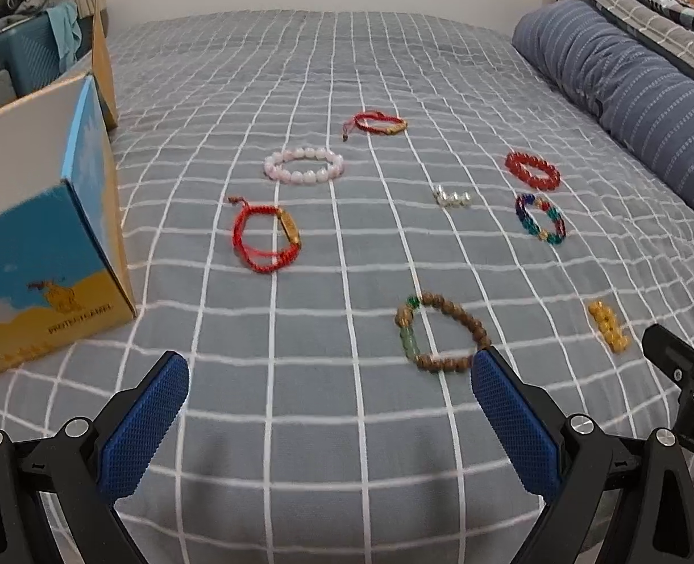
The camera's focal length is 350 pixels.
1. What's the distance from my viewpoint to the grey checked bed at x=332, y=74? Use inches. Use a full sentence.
The grey checked bed at x=332, y=74 is at a depth of 23.1 inches.
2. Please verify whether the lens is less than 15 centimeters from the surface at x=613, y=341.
No.
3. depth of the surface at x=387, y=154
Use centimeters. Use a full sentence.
The distance between the lens and the surface at x=387, y=154 is 36.3 centimeters.
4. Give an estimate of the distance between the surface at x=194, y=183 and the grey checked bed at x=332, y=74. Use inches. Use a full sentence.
Measured in 3D, the distance from the surface at x=194, y=183 to the grey checked bed at x=332, y=74 is 17.1 inches.
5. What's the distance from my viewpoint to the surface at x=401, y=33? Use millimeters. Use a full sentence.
The camera sees the surface at x=401, y=33 at a depth of 809 millimeters.
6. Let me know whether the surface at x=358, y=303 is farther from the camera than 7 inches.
Yes.
